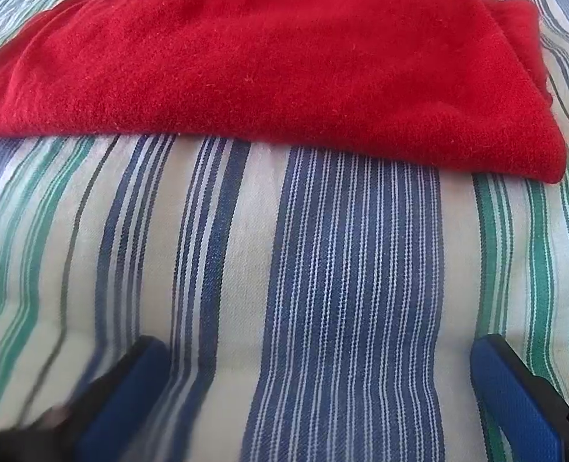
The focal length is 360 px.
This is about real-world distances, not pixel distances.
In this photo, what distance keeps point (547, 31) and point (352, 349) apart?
10.04 inches

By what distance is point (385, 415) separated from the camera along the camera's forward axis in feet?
0.296

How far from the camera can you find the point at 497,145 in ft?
0.376

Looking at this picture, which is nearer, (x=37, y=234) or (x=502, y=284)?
(x=502, y=284)

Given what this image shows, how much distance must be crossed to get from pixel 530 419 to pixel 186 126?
0.149 m

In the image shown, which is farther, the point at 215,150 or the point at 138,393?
the point at 215,150

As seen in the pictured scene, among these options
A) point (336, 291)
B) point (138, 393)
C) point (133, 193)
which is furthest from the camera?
point (133, 193)

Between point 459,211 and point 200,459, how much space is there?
0.115 m

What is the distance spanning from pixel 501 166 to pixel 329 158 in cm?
6.4

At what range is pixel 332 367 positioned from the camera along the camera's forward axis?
101mm

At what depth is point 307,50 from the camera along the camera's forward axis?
140mm

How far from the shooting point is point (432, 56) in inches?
5.54

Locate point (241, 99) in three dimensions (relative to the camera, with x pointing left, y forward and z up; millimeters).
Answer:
(17, 133, 50)

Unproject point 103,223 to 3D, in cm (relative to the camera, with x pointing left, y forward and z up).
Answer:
(6.8, 12.4, 0.3)

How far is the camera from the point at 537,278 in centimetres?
10.1

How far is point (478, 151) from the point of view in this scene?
115 mm

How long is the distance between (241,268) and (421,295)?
0.057 meters

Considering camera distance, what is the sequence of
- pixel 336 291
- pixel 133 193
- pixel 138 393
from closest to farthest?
pixel 138 393 → pixel 336 291 → pixel 133 193

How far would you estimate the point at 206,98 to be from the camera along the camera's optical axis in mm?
135

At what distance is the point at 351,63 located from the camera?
5.43 inches

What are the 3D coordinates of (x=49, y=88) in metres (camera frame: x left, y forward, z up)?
(0.129, 0.155, 0.077)

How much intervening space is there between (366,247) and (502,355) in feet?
0.174

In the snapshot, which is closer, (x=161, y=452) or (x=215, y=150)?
(x=161, y=452)
